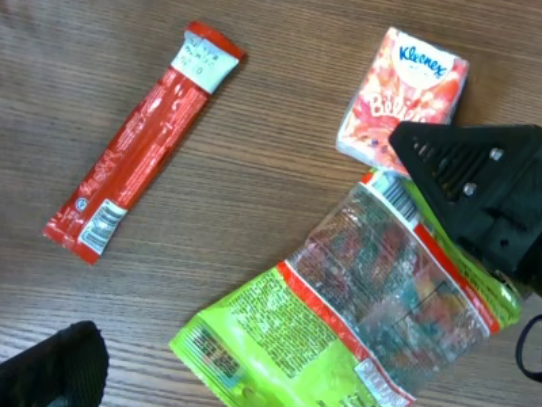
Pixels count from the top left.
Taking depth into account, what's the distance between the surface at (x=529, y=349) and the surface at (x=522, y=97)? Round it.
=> It's about 7 inches.
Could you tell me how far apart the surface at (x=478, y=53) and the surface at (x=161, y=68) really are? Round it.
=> Around 8 inches, point to point.
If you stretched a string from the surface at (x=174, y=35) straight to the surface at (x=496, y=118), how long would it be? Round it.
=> The distance is about 8 inches.
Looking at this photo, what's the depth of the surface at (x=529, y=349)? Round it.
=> It's roughly 11 inches from the lens.
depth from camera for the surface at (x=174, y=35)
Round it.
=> 10 inches.
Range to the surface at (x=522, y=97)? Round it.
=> I'd say 10 inches.
